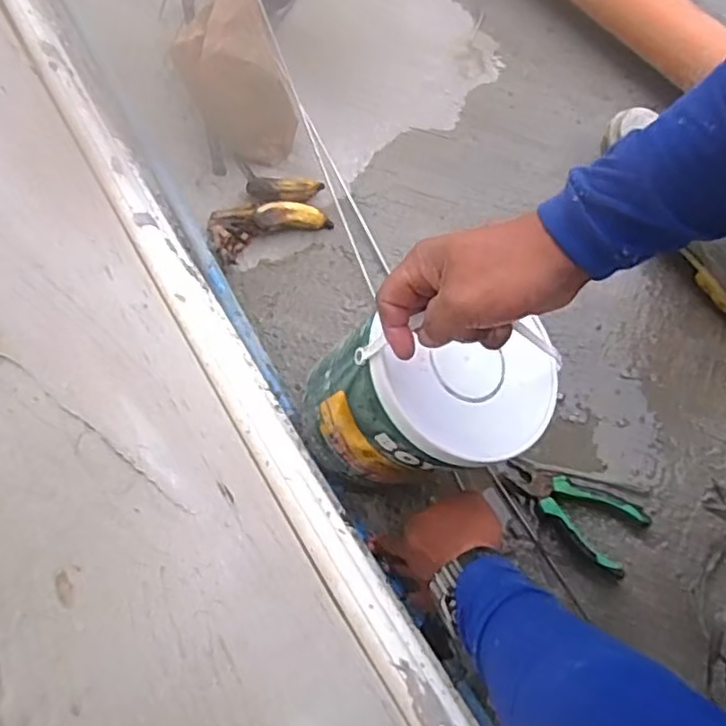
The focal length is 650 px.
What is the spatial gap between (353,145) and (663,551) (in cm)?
62.6

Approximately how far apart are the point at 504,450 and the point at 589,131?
556 mm

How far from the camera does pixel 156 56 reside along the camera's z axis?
0.91m

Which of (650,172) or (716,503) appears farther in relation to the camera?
(716,503)

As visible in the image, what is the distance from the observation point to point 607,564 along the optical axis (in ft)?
2.35

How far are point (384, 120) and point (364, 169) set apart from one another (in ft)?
0.27

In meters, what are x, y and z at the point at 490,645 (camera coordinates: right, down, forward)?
(0.086, 0.190, 0.461)

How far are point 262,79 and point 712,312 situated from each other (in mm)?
615

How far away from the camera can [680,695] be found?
366 millimetres

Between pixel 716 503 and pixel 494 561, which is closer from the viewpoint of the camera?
pixel 494 561

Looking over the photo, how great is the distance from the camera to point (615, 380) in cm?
78.0

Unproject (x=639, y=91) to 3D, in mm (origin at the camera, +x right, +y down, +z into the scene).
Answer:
(387, -381, 897)

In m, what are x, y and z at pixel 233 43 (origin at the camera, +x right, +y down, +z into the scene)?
(-0.144, -0.358, 0.695)

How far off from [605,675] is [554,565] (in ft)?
1.18

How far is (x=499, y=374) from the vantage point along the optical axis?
22.37 inches

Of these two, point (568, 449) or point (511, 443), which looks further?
point (568, 449)

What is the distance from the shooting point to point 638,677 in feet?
1.24

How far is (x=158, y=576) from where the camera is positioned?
15.3 cm

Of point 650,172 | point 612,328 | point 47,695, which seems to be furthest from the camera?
point 612,328

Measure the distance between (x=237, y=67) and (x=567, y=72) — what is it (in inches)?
19.31

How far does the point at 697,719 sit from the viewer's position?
34.5cm

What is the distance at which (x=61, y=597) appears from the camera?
0.10 metres

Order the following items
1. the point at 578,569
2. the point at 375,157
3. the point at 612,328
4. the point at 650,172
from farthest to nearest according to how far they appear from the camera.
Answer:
1. the point at 375,157
2. the point at 612,328
3. the point at 578,569
4. the point at 650,172
